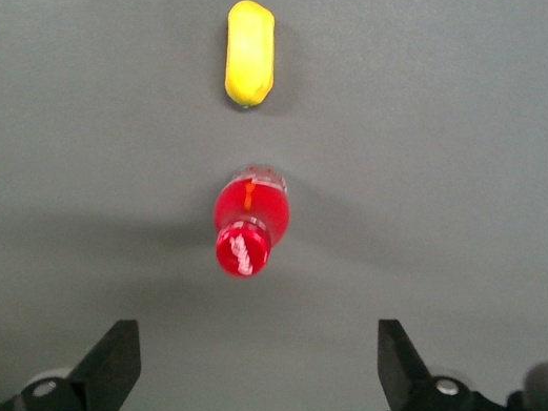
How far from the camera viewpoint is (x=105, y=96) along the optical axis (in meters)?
0.36

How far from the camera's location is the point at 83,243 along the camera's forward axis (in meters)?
0.39

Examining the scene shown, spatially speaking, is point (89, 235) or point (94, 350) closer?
point (94, 350)

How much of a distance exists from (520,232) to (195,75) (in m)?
0.34

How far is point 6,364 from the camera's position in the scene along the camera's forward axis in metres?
0.42

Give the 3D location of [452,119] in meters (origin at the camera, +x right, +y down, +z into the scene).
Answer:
(0.165, -0.080, 0.367)

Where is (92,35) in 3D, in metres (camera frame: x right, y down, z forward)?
(-0.160, -0.150, 0.349)

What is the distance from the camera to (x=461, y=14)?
34.7cm

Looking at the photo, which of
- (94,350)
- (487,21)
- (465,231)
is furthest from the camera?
(465,231)

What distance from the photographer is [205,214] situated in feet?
1.26

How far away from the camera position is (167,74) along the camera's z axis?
1.171 feet

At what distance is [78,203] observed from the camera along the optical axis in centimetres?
38.2

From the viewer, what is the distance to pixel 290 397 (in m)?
0.43

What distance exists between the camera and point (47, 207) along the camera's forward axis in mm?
382

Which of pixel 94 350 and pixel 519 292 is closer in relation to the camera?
pixel 94 350

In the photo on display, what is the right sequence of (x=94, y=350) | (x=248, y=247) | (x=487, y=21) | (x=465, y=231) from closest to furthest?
1. (x=94, y=350)
2. (x=248, y=247)
3. (x=487, y=21)
4. (x=465, y=231)

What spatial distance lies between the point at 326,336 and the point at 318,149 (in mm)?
189

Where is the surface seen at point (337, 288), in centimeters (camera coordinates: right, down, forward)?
(6.2, 8.1, 40.2)

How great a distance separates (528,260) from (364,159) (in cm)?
19.6

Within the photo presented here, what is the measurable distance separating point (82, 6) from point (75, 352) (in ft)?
1.08

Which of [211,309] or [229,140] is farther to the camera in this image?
[211,309]

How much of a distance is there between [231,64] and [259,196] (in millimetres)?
124
